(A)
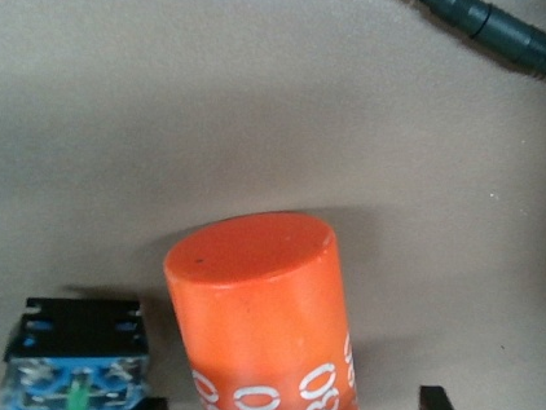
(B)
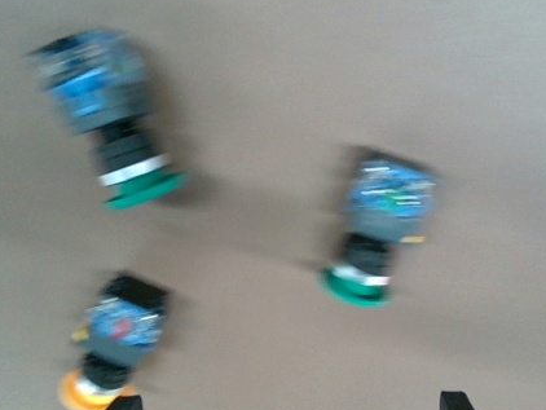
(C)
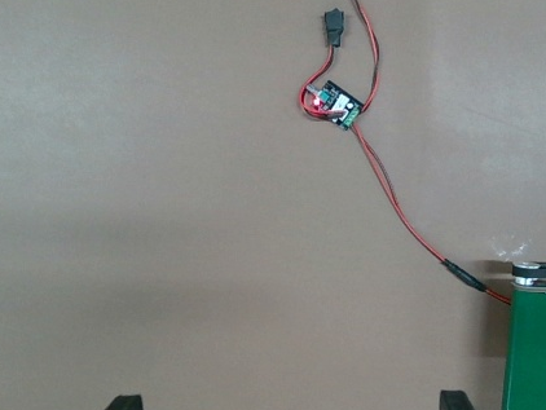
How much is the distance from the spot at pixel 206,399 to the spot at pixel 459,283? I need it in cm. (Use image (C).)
33 centimeters

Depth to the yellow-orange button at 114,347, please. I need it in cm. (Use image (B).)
29 centimeters

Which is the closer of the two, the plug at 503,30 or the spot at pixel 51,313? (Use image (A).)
The plug at 503,30

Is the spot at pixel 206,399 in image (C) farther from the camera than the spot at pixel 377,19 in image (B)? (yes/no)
Yes

